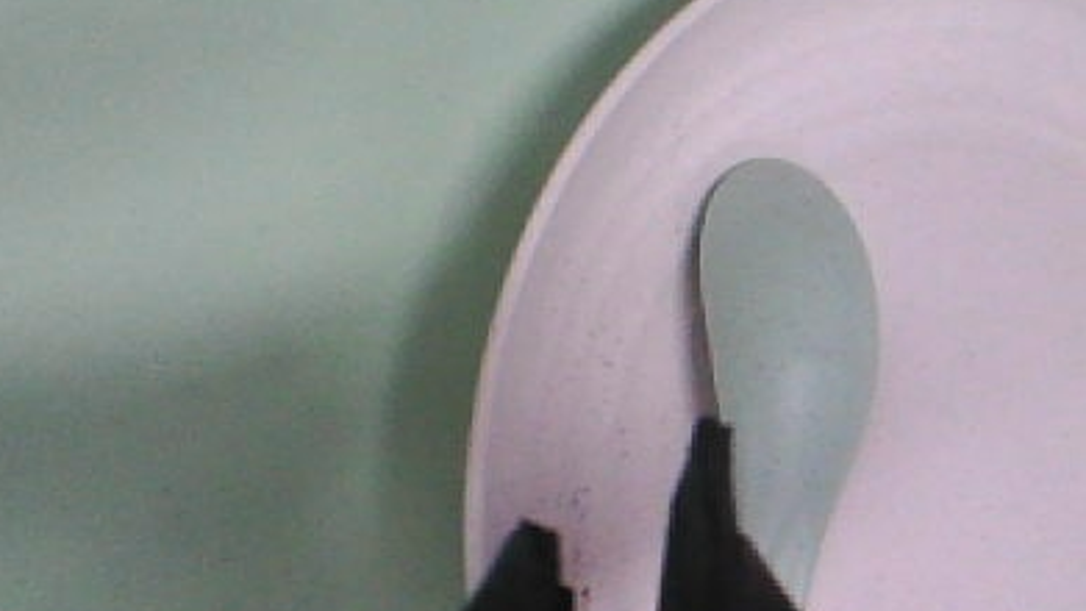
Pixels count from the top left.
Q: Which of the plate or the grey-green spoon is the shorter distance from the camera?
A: grey-green spoon
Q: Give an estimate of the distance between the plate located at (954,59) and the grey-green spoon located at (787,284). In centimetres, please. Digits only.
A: 6.8
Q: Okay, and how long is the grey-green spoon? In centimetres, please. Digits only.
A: 6.7
